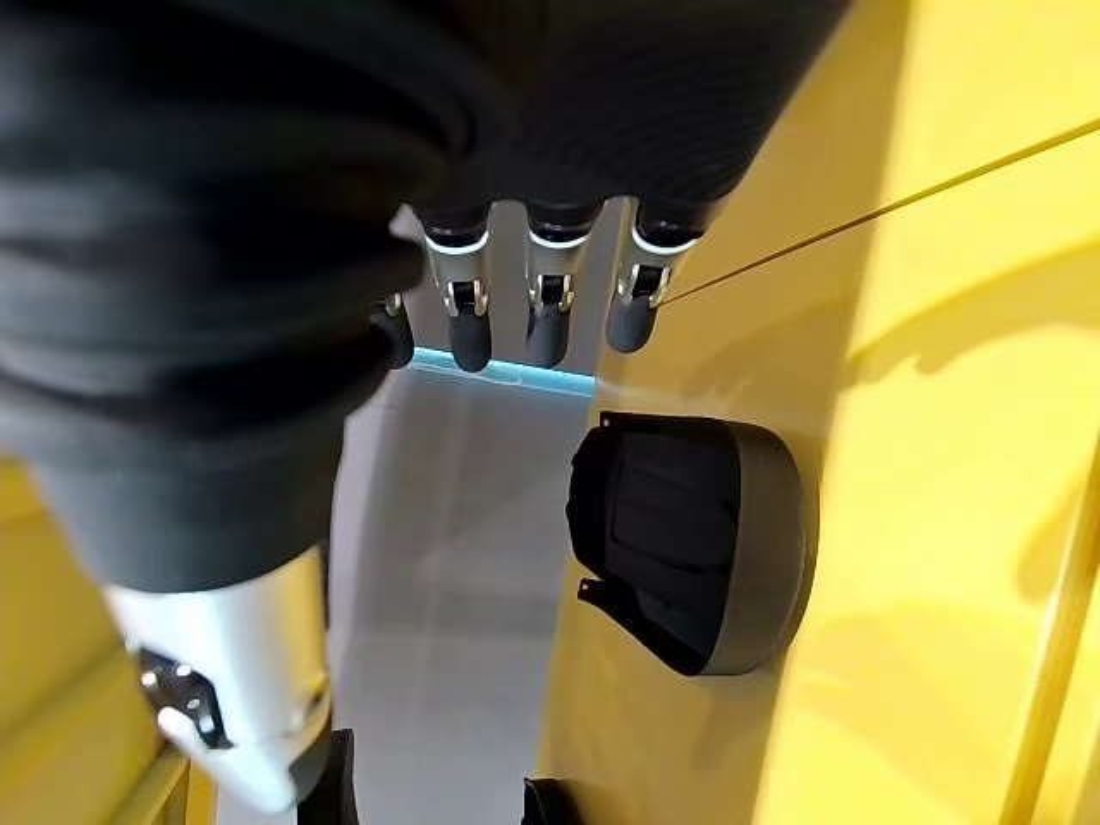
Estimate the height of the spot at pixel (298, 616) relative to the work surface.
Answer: 24.9 centimetres
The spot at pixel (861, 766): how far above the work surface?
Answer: 0.0 centimetres
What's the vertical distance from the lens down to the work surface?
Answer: 23.9 centimetres
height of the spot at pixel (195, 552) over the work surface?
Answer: 26.0 centimetres
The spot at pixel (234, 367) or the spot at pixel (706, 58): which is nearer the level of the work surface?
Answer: the spot at pixel (706, 58)
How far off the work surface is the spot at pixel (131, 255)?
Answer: 26.3 centimetres
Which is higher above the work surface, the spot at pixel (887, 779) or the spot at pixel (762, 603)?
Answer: the spot at pixel (762, 603)
